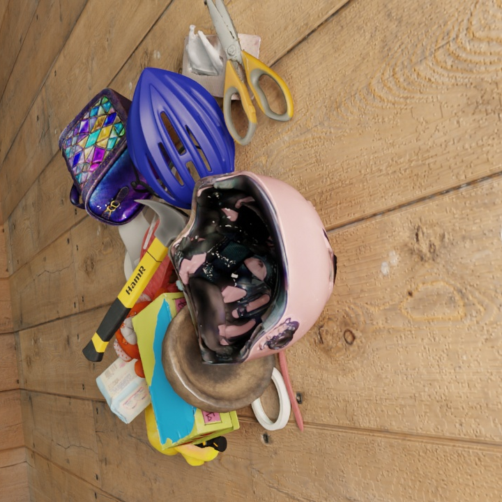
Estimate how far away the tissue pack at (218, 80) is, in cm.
97.2
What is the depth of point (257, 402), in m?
0.926
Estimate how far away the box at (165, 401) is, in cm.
98.7
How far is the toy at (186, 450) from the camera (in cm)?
116.2
